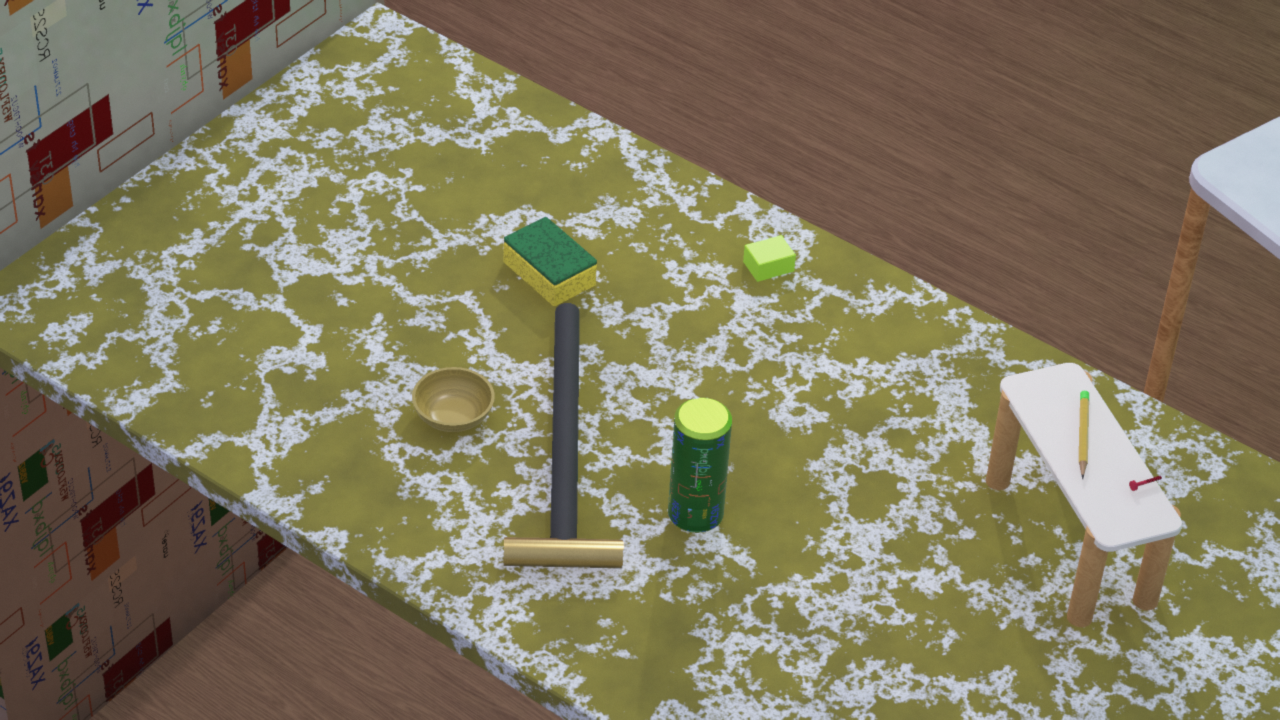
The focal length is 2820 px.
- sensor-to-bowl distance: 276 cm
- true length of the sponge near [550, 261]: 9 cm
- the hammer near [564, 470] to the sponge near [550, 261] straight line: 28 cm
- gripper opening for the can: 5 cm
